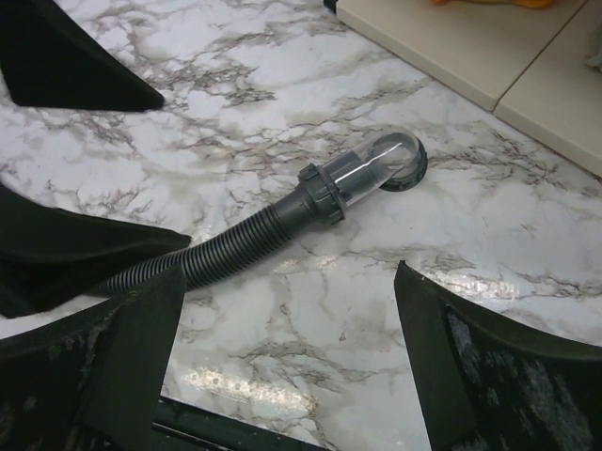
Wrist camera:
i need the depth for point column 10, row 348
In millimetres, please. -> 72 mm
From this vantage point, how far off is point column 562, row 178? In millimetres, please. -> 379 mm
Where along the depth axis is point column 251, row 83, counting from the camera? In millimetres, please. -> 485 mm
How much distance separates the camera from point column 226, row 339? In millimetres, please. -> 410 mm
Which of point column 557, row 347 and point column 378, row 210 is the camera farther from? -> Point column 378, row 210
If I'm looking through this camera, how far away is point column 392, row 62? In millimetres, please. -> 450 mm
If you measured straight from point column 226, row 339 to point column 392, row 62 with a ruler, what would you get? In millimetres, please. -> 383 mm
